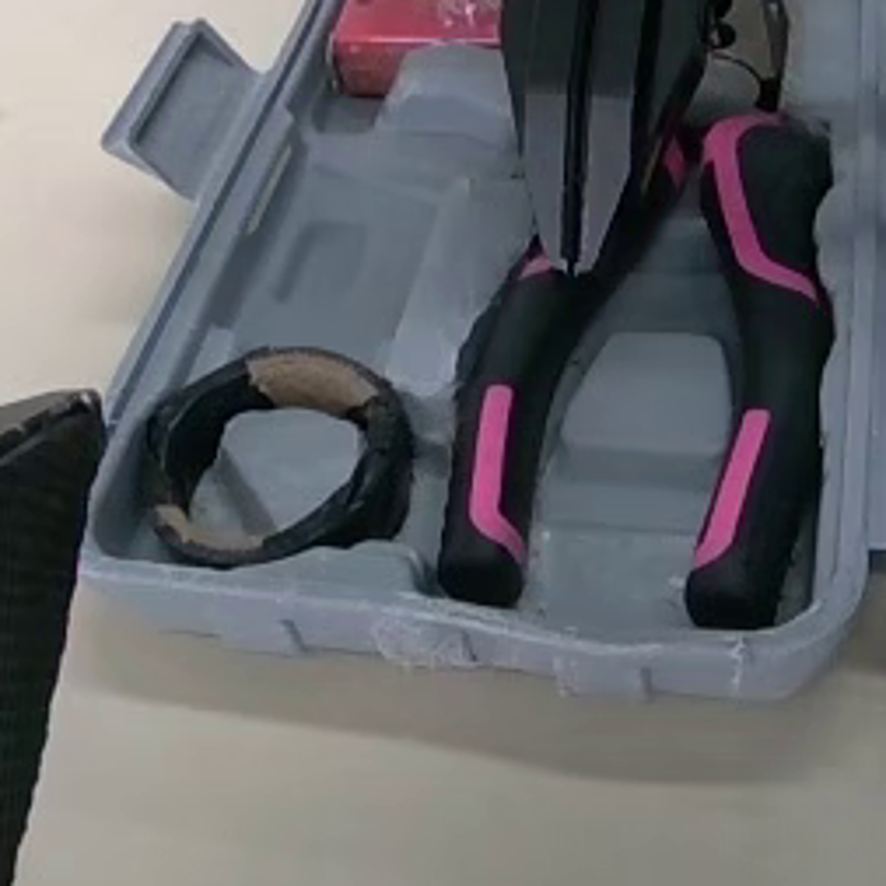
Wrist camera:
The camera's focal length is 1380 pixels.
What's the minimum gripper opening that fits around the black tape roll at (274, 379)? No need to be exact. 42 millimetres
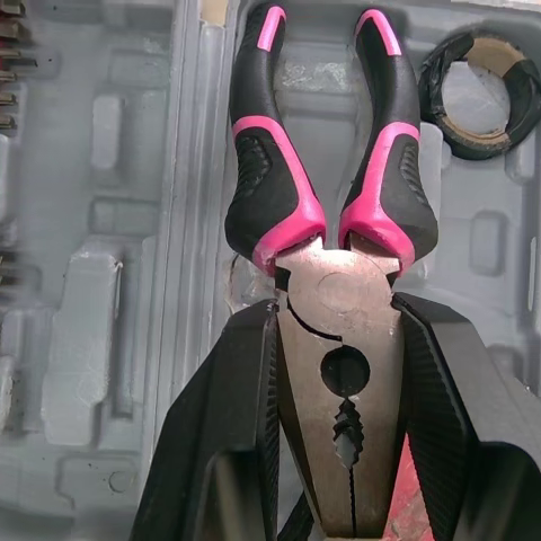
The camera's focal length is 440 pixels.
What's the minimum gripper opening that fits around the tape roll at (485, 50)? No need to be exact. 44 millimetres
